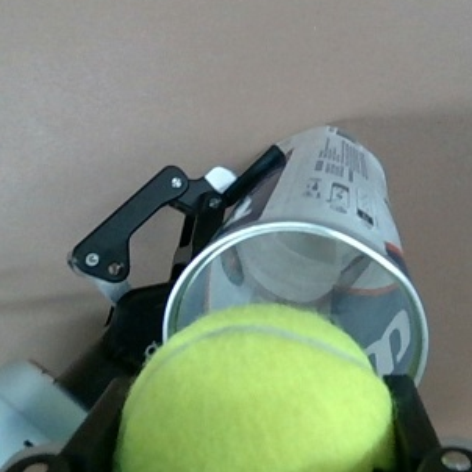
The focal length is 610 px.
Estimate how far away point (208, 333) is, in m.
0.130
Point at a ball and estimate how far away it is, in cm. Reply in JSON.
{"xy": [255, 427], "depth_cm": 11.6}
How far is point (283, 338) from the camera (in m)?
0.131
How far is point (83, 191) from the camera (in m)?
0.392
